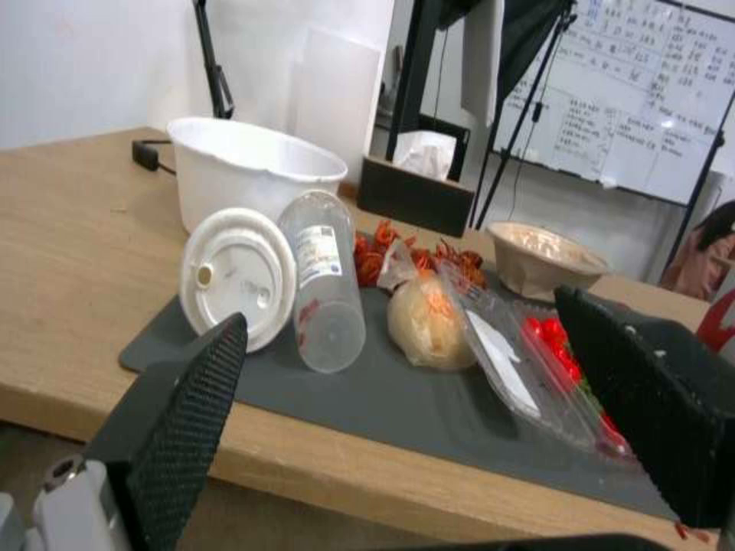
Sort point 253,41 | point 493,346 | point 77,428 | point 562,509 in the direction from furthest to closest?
point 253,41 → point 493,346 → point 562,509 → point 77,428

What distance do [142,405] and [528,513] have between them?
244 millimetres

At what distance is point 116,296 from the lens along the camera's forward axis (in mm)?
313

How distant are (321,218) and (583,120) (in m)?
2.59

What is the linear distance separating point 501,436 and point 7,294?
0.39 metres

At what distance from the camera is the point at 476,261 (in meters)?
0.56

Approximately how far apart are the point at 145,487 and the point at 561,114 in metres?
2.76

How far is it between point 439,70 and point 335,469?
245.4cm

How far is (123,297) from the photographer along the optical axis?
31.5 cm

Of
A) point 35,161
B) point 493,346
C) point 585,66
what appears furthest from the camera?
point 585,66

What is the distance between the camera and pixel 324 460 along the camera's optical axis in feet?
0.78

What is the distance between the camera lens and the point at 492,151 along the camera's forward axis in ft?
7.89

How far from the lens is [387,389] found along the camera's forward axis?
12.10 inches

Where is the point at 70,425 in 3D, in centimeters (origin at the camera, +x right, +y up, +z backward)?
(-18.1, -6.4, -22.4)

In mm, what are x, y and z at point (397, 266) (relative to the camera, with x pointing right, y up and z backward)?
(29, 12, -352)

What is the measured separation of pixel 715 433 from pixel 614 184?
2.97 metres

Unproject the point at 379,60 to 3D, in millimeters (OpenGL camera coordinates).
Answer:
(22, 316, -697)

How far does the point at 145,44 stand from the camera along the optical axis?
2.420ft

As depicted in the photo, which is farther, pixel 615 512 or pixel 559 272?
pixel 559 272

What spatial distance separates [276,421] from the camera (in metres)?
0.25

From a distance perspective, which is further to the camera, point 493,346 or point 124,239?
point 124,239

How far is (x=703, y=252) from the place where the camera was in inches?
65.01

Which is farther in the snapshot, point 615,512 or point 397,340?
point 397,340
